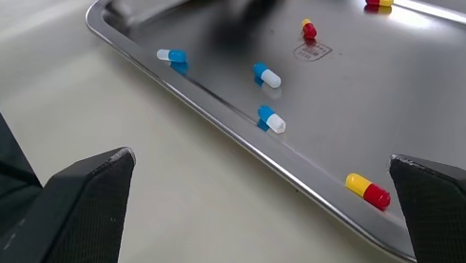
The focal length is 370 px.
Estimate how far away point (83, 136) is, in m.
0.216
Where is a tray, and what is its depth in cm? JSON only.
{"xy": [396, 83], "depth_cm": 21.4}
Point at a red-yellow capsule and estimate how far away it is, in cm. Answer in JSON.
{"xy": [365, 189], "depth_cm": 15.5}
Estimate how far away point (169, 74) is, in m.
0.206
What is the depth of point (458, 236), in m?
0.072
